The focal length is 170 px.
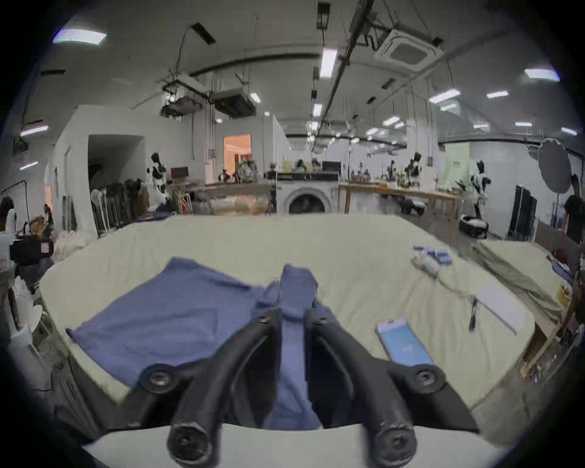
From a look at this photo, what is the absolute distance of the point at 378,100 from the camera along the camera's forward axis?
21.538ft

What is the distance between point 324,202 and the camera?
1617mm

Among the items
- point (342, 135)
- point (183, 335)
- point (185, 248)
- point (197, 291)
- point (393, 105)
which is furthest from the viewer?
point (342, 135)

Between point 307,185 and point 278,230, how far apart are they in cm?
85.5

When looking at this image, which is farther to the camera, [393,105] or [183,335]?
[393,105]

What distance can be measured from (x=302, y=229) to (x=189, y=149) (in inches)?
262.44

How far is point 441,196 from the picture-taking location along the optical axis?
1.480 m

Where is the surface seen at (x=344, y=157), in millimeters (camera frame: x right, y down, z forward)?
(2495, -3727, 7632)

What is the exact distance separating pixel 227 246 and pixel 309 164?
6.473m

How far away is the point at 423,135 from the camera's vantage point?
4.512m

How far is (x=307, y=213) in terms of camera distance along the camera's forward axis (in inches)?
67.03

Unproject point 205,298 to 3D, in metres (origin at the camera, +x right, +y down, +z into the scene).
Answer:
(-0.219, 0.160, 0.381)

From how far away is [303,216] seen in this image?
1102mm

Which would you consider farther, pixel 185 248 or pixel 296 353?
pixel 185 248

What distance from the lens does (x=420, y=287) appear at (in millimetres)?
386

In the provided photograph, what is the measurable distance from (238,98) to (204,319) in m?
5.983

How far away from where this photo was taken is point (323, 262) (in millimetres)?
552

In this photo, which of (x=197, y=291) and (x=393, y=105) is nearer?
(x=197, y=291)

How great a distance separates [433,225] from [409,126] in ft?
15.223

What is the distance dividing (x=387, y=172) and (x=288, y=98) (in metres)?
6.198

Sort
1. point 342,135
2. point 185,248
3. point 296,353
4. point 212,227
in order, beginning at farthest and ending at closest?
point 342,135 > point 212,227 > point 185,248 > point 296,353

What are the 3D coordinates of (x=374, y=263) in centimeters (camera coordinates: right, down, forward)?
(27.1, 9.8, 53.0)

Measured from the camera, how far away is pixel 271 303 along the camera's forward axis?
312 mm
